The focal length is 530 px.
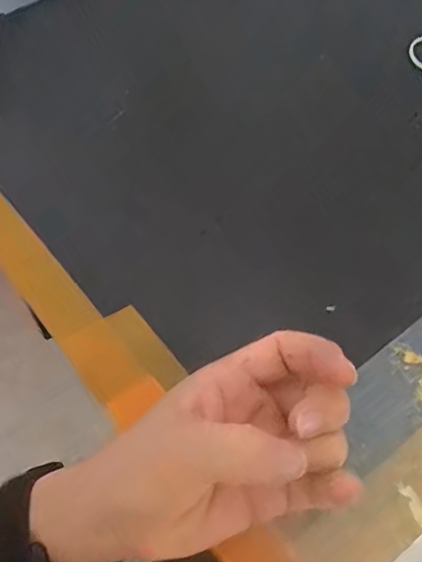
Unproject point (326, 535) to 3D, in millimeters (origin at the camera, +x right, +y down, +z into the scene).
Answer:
(54, 120, 239)

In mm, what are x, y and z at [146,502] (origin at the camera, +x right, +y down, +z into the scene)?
(-25, 86, 195)

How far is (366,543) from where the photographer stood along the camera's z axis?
0.240 m

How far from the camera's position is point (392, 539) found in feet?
0.793

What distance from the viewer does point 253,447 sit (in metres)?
0.196

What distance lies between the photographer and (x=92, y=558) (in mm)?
223

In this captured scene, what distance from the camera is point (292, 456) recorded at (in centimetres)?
19.9

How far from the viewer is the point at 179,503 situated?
19.7 cm

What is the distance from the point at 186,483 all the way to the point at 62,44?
407 mm

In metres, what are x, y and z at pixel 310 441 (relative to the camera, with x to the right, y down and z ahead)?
(0.040, 0.066, 0.211)

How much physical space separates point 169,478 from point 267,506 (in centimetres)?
5.1

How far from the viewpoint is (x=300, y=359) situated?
226 millimetres

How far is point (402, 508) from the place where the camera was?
0.249 m

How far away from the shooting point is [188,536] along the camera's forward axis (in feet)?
0.695
